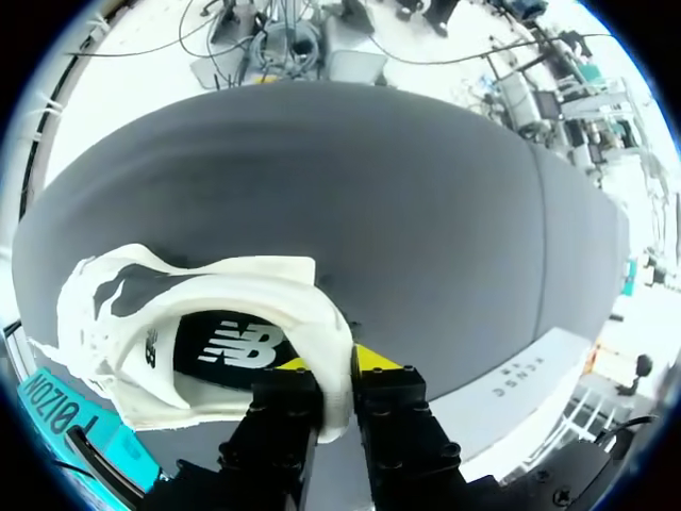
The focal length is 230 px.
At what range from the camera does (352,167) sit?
177 millimetres

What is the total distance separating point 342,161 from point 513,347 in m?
0.35

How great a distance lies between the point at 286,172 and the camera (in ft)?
0.55

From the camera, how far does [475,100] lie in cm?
102.0

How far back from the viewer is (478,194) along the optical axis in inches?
8.14

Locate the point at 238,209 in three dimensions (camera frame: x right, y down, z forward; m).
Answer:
(-0.081, -0.041, 0.162)

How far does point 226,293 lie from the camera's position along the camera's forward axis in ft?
0.32

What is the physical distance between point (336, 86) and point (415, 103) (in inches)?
3.27

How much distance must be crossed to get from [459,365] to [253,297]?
0.819ft

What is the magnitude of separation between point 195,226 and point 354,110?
0.564 ft

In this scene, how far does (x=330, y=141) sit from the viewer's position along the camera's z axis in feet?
0.56

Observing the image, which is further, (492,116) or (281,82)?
(492,116)

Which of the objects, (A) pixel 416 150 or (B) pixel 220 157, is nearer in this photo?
(B) pixel 220 157

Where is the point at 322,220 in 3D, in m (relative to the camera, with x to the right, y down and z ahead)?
(-0.015, -0.032, 0.177)

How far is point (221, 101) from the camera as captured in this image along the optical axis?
145mm

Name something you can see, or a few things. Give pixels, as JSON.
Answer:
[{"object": "black insole", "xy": [217, 342]}]

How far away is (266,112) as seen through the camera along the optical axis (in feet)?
0.51

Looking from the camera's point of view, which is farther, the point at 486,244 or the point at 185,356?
the point at 486,244
